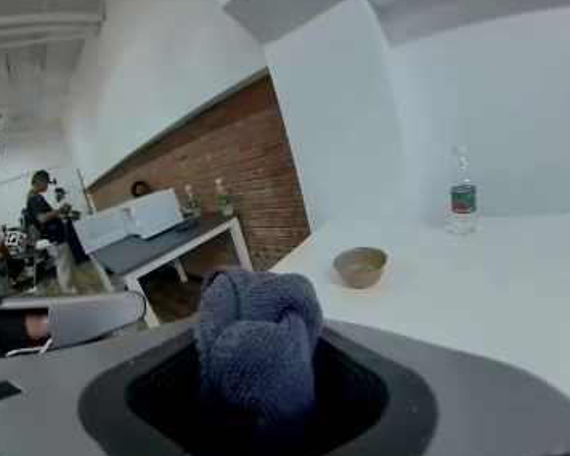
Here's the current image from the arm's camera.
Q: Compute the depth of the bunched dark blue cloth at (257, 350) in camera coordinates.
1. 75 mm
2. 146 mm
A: 1
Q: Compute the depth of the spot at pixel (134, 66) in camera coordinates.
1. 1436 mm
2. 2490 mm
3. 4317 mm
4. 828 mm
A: 1
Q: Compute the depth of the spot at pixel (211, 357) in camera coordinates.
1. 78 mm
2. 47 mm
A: 1
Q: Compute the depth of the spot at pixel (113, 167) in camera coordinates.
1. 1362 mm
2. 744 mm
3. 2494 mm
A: 3
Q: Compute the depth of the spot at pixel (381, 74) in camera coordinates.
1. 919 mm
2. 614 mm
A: 2
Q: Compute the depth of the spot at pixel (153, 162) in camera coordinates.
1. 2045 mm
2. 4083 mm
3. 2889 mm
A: 1
